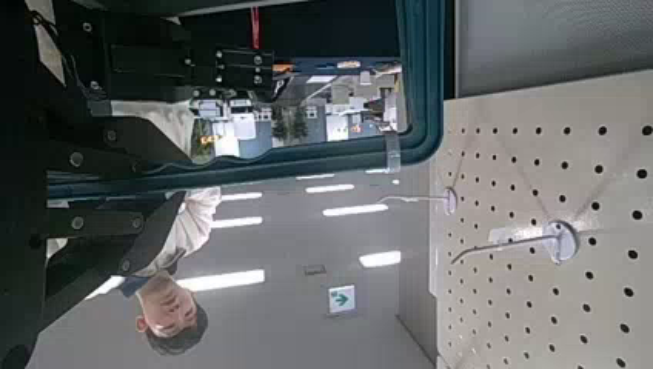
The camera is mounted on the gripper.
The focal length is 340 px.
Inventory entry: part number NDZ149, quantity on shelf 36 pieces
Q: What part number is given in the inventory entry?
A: NDZ149
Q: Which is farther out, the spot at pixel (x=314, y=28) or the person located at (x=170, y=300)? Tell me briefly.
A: The spot at pixel (x=314, y=28) is the farther one.
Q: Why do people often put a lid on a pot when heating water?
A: A lid keeps the heat in, so the water boils faster.
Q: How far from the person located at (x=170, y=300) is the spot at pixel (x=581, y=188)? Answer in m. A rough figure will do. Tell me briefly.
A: approx 1.12 metres
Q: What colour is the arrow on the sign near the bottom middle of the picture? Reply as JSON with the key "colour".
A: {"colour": "green"}
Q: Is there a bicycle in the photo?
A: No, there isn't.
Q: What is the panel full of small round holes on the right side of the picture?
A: It is a pegboard.
